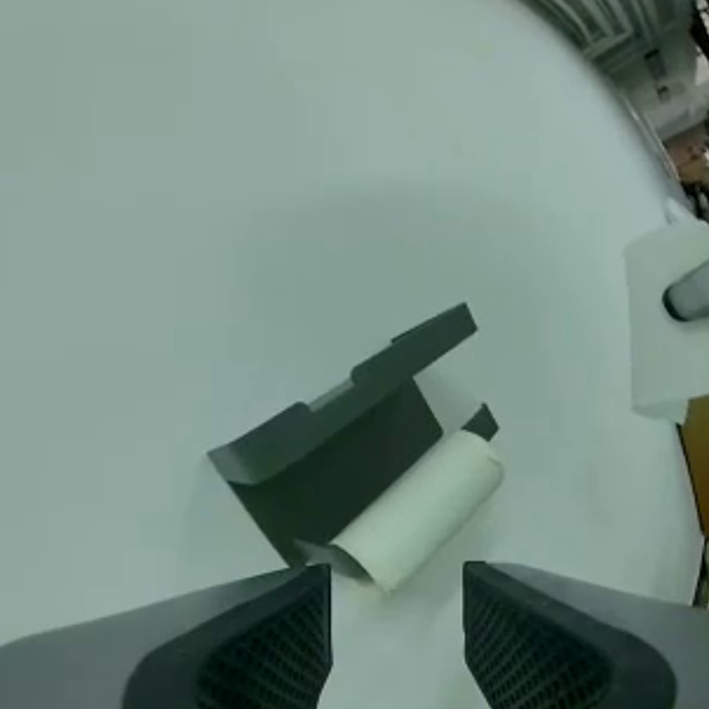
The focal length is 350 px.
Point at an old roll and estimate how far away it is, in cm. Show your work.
Pixel: (416, 510)
Edge pixels: (397, 480), (450, 536)
Span in pixels = sqrt((450 - 397)^2 + (536 - 480)^2) = 77 px
Real span ≈ 5.3 cm
Distance from the camera = focal length * real span / span in pixels = 350 * 5.3 / 77 = 24.1 cm
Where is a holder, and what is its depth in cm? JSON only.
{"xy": [343, 444], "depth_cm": 25.0}
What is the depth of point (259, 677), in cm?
6.1
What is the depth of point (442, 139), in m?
0.424
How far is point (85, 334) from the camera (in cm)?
17.3
